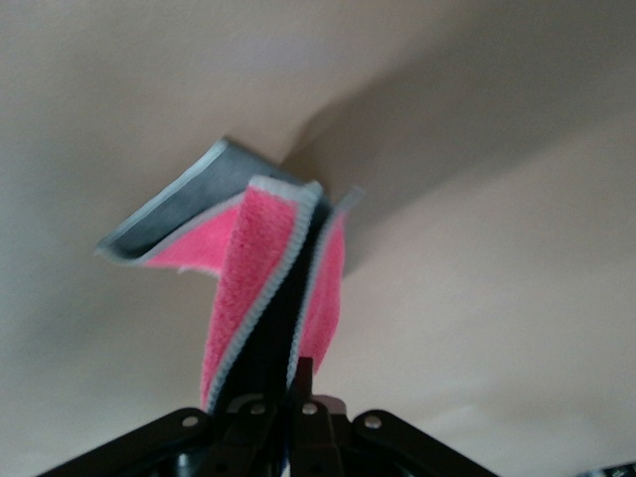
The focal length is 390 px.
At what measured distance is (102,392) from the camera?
38.9 centimetres

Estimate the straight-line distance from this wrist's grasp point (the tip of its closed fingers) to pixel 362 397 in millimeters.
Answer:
268

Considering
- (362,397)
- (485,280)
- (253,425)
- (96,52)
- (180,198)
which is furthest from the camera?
(362,397)

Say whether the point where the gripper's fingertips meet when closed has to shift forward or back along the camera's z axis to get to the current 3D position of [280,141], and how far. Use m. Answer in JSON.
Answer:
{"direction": "forward", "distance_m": 0.049}

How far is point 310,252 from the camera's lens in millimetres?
171

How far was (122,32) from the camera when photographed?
17.6 centimetres

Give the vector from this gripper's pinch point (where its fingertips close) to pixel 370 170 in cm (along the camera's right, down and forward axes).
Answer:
(4.0, -10.1, 6.2)

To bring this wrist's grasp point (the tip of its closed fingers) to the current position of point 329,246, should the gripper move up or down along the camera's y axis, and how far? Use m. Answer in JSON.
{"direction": "up", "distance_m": 0.056}

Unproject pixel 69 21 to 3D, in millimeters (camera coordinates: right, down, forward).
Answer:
(-114, -99, 172)

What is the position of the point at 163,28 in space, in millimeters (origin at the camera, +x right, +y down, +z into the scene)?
(-72, -97, 175)

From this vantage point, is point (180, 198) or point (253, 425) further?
point (180, 198)

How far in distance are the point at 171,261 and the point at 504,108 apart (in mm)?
227

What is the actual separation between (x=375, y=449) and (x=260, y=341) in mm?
60

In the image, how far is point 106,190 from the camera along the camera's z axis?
0.231 meters

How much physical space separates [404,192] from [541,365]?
0.856ft

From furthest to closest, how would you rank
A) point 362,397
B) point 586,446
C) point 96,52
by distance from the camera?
point 586,446, point 362,397, point 96,52

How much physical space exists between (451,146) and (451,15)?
67 millimetres

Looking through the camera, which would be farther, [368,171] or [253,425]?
[368,171]

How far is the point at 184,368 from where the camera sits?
361 millimetres

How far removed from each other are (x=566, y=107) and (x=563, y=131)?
1.4cm

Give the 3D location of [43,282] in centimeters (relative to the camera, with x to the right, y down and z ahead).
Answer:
(-20.6, 3.2, 28.3)

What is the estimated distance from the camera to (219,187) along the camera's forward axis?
0.747 ft

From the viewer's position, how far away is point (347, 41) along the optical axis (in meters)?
0.180

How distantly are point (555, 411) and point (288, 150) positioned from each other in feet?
1.448

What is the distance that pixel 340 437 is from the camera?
110 mm

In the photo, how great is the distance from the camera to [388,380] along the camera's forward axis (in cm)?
38.2
